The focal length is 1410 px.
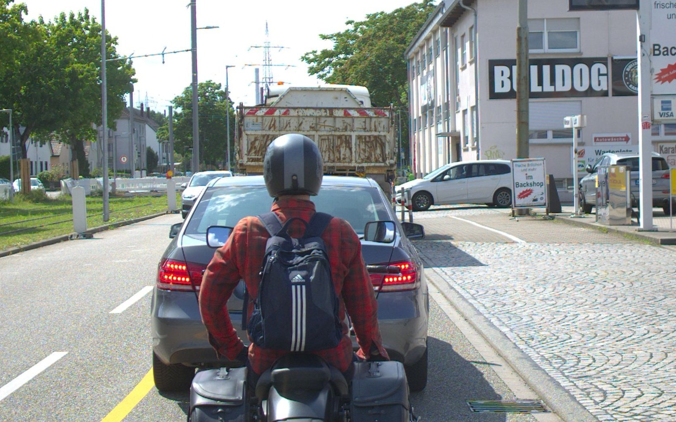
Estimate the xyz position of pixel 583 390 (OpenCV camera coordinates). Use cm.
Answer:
(168, 122, 964)

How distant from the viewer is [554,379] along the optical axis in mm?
10100

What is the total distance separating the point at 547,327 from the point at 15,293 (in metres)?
7.38

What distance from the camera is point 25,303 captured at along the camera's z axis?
16.3 metres

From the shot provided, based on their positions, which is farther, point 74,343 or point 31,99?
point 31,99

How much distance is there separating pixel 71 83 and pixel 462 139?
24619mm

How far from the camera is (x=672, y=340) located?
461 inches

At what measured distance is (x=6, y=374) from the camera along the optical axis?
10690 mm

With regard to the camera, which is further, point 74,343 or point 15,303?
point 15,303

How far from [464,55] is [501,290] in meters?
43.8

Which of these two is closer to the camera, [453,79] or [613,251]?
[613,251]

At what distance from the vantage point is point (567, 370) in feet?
34.2

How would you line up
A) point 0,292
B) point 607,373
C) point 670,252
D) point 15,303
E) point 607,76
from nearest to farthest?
1. point 607,373
2. point 15,303
3. point 0,292
4. point 670,252
5. point 607,76

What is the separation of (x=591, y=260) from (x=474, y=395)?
457 inches

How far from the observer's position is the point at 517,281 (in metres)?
17.9

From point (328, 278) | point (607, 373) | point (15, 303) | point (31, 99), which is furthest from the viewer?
point (31, 99)

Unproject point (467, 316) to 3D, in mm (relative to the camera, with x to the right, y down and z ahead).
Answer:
(1335, 1083, 14541)

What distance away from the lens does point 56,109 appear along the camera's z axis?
244 feet

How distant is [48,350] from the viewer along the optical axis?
1190 cm

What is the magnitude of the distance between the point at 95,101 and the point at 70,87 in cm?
179

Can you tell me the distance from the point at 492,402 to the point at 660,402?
3.76ft

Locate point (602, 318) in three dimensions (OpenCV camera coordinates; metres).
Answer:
(2.57, 1.03, 13.64)

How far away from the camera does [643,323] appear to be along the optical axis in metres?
13.0
